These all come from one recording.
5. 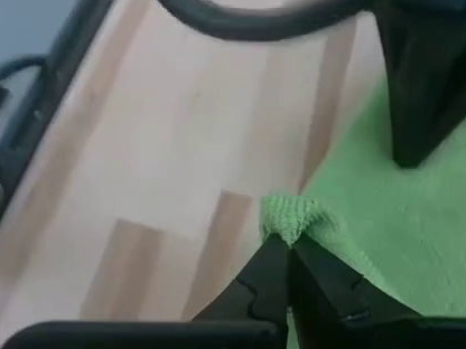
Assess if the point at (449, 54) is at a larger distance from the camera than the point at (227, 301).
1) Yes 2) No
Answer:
1) Yes
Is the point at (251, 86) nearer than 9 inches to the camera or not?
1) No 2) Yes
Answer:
2) Yes
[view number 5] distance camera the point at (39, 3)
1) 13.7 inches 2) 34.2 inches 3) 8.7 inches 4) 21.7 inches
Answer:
3) 8.7 inches
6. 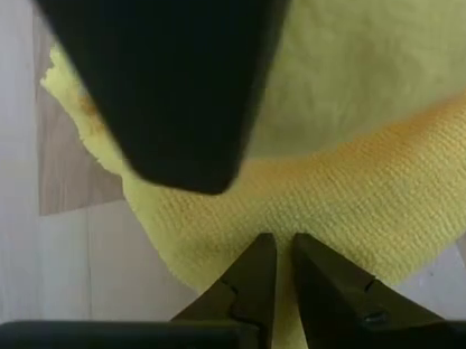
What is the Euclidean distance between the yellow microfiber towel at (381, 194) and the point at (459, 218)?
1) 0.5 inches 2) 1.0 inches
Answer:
2) 1.0 inches
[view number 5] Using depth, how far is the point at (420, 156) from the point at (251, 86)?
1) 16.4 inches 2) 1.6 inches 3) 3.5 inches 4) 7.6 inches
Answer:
3) 3.5 inches
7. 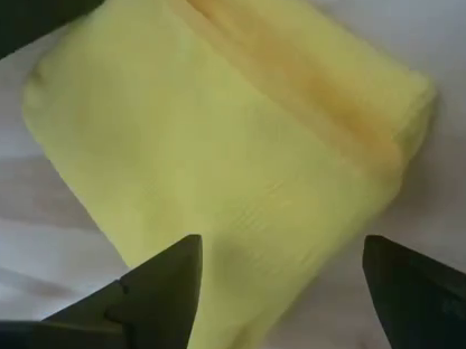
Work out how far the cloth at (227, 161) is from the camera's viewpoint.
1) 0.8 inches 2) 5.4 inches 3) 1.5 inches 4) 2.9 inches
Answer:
2) 5.4 inches
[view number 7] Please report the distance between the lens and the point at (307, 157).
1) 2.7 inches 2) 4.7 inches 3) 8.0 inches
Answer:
2) 4.7 inches
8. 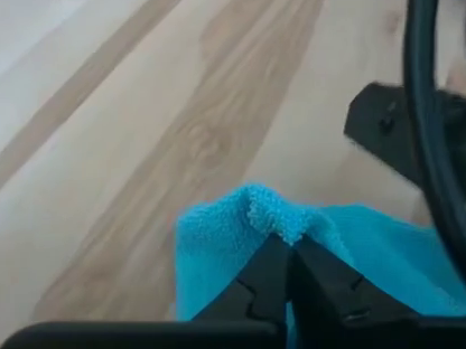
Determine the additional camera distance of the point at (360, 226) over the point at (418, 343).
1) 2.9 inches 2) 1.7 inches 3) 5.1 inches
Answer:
3) 5.1 inches
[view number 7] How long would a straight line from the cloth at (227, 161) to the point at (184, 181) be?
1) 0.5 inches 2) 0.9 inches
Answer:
2) 0.9 inches
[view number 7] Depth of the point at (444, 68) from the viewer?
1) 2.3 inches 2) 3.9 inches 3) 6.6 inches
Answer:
2) 3.9 inches
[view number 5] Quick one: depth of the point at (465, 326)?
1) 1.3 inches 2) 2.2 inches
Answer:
1) 1.3 inches
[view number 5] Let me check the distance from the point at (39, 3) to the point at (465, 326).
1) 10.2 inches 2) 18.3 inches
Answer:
1) 10.2 inches
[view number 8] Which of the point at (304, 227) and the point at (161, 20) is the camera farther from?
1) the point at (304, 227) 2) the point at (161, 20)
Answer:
2) the point at (161, 20)
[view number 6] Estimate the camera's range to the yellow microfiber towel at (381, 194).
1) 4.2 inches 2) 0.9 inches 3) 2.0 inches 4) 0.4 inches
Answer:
1) 4.2 inches
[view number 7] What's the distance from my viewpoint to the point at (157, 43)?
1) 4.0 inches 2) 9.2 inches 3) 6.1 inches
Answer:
3) 6.1 inches
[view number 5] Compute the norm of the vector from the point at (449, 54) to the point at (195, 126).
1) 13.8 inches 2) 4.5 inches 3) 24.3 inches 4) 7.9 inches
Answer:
2) 4.5 inches
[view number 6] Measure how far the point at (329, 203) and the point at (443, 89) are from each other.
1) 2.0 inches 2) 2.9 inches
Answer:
1) 2.0 inches
